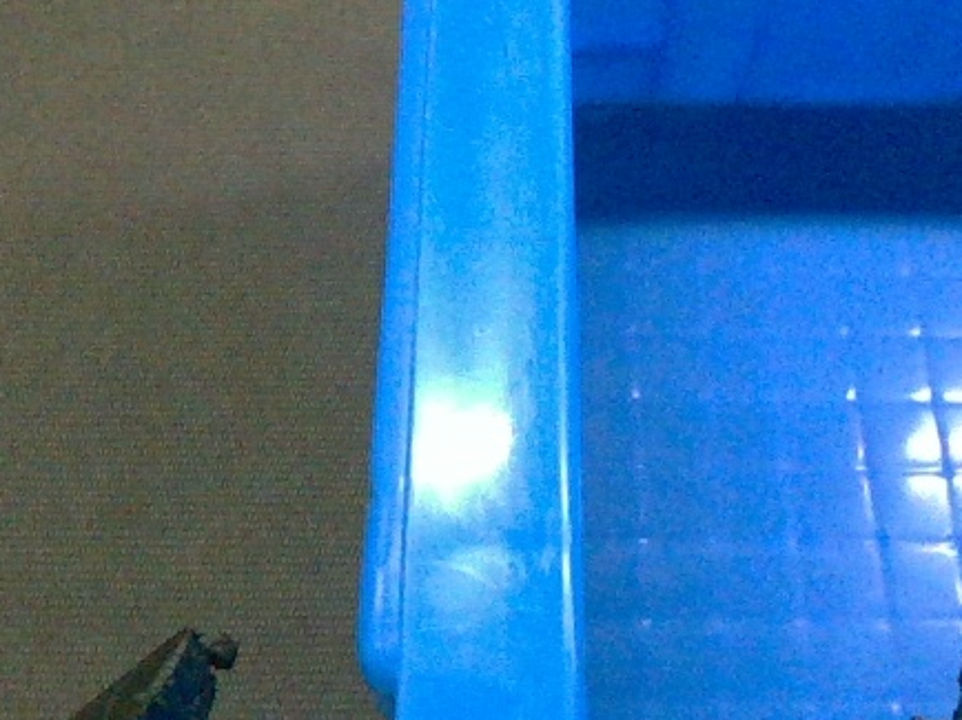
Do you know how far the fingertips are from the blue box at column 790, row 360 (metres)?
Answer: approx 0.188m
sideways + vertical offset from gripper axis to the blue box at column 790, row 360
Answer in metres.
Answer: right 0.074m, down 0.037m
